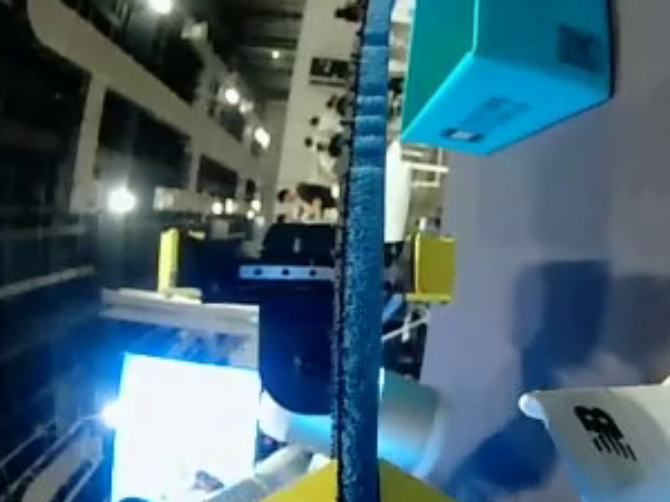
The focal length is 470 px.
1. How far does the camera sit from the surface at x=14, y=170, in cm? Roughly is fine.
470 cm
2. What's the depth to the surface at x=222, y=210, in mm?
7388 mm
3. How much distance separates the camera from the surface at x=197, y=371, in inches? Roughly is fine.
75 in
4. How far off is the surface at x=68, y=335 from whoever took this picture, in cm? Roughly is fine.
593 cm
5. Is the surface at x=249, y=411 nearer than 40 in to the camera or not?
no
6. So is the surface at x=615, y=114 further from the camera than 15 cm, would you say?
yes
